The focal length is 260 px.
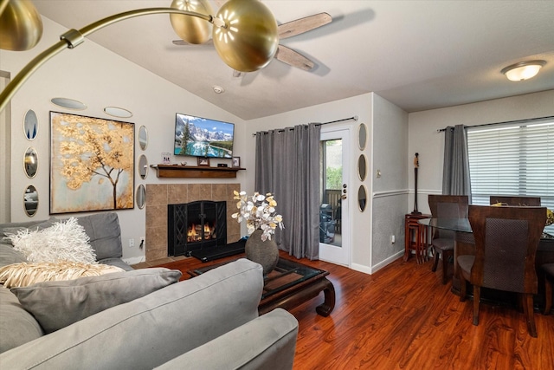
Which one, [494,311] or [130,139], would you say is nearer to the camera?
[494,311]

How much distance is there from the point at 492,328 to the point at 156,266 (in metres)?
3.73

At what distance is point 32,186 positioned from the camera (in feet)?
9.63

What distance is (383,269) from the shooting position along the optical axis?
11.6ft

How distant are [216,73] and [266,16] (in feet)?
10.3

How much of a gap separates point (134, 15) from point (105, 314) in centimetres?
79

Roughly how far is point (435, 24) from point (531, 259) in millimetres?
2034

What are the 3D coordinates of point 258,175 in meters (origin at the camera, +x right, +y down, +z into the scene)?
(-0.34, -0.17, 4.66)

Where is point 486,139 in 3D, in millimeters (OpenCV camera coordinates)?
(3028, -652, 3734)

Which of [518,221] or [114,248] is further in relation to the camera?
[114,248]

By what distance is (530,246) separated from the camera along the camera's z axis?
2.02 m

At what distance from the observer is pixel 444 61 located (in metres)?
2.60

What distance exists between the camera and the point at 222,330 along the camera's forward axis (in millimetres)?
920

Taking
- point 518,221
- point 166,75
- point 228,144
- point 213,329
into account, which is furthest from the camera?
point 228,144

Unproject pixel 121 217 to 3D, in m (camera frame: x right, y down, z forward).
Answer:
(-2.15, 0.44, 3.57)

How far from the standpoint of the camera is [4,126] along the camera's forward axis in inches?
115

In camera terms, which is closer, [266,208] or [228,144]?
[266,208]

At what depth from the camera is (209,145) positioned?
4305mm

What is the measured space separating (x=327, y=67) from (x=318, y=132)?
106 centimetres

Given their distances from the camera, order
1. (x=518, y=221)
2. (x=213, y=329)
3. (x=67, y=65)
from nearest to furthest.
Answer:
1. (x=213, y=329)
2. (x=518, y=221)
3. (x=67, y=65)

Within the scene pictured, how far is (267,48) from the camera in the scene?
2.28ft

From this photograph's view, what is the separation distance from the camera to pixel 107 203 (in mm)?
3432

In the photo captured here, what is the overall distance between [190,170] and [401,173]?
3419 mm
